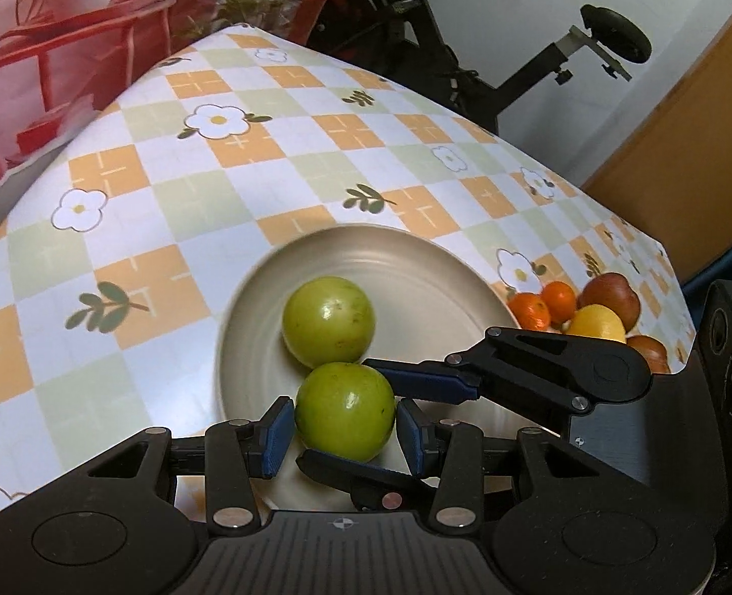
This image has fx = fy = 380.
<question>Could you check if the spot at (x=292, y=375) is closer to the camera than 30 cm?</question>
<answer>Yes.</answer>
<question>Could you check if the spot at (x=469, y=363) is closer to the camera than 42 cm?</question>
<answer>Yes.</answer>
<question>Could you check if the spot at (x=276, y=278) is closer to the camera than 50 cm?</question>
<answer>Yes.</answer>
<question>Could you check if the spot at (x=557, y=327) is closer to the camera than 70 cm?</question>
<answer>Yes.</answer>
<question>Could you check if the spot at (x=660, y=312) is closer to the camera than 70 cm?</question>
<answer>Yes.</answer>
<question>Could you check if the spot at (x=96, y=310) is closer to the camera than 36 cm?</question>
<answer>Yes.</answer>
